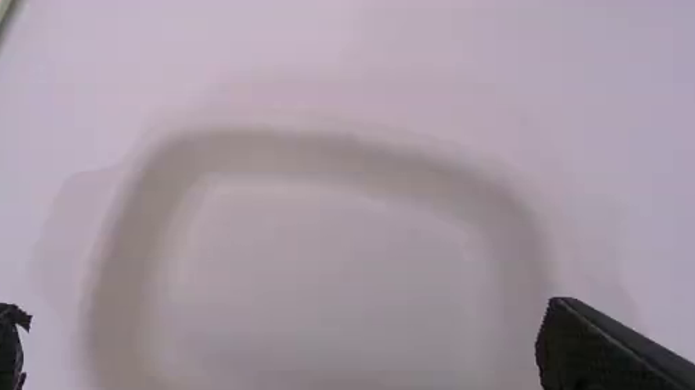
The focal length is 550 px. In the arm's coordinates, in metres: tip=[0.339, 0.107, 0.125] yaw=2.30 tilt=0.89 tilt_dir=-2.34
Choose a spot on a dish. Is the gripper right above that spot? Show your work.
Dish: pixel (306, 280)
Where the gripper would land: (318, 362)
Error right in the picture ≈ -0.004 m
Error up in the picture ≈ 0.036 m
Picture right, in the arm's axes = (cos(yaw), sin(yaw)) = (cos(2.30), sin(2.30)) = (-0.666, 0.746)
Picture up, in the arm's axes = (-sin(yaw), cos(yaw)) = (-0.746, -0.666)
Move = error right × picture right + error up × picture up = -0.004 × (-0.666, 0.746) + 0.036 × (-0.746, -0.666) = (-0.024, -0.027) m
New position = tip + move = (0.339, 0.107) + (-0.024, -0.027) = (0.315, 0.080) m
Length of the move = √((-0.024)² + (-0.027)²) = 0.036 m
Lined up (within 0.02 m)? 0.036 ≥ 0.02, so no
